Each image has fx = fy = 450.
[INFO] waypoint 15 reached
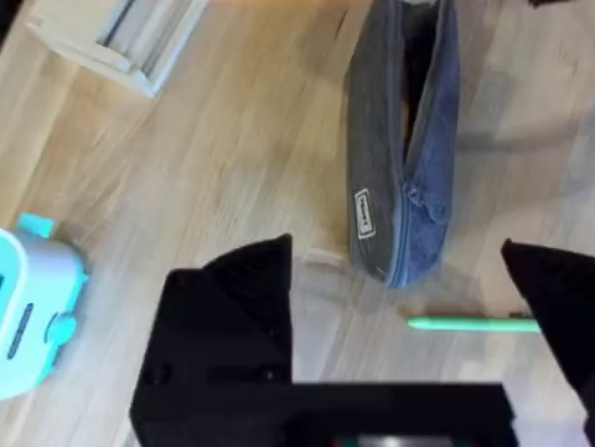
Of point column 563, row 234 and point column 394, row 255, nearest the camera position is point column 394, row 255.
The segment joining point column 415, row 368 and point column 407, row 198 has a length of six inches.
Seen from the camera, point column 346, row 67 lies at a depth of seventeen inches.
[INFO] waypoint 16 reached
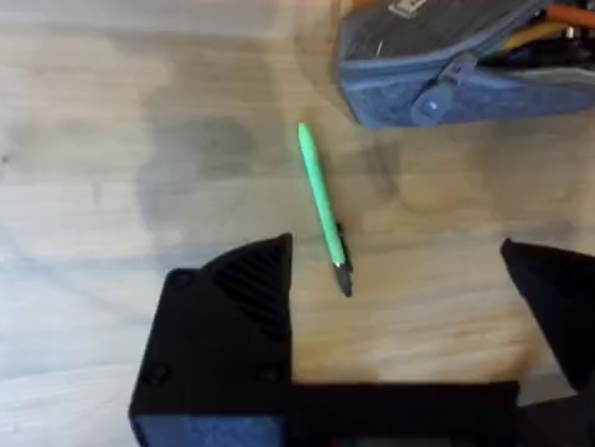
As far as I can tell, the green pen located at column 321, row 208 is thirteen inches from the camera.
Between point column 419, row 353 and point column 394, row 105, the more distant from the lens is point column 419, row 353.
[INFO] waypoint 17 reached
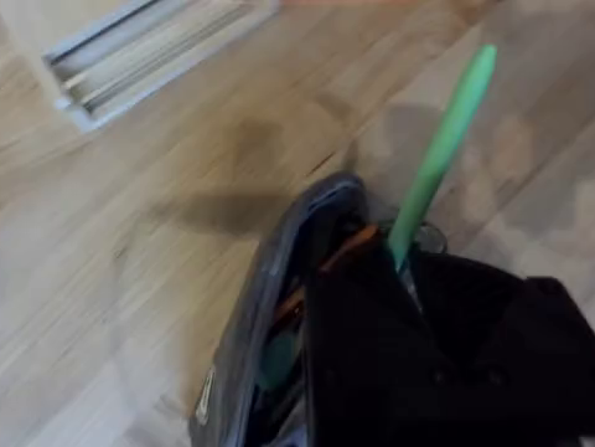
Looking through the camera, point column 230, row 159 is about fifteen inches away.
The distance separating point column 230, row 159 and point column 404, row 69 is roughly seven inches.
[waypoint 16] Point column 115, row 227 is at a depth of twelve inches.
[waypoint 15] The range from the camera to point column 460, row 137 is sixteen inches.
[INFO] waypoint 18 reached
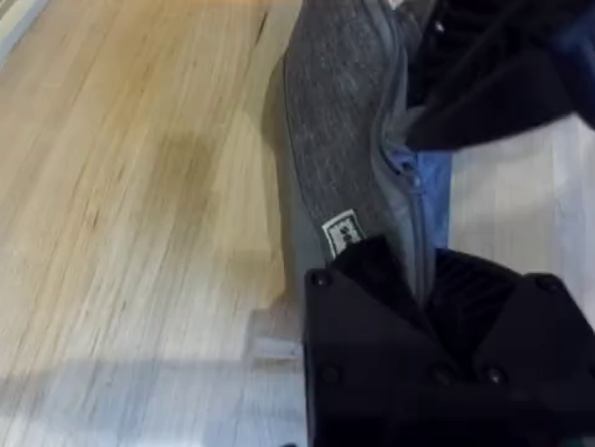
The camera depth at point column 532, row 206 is twelve inches.
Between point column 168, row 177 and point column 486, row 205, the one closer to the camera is point column 168, row 177.
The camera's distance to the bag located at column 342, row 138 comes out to eight inches.
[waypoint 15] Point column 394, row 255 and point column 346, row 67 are eight inches apart.
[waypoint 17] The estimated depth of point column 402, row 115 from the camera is fifteen inches.
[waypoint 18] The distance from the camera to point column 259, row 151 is eleven inches.
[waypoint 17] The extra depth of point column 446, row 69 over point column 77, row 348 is two inches.
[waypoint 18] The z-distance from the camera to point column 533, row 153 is thirteen inches.
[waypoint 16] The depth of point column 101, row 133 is eleven inches.
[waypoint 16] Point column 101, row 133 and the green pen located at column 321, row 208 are six inches apart.
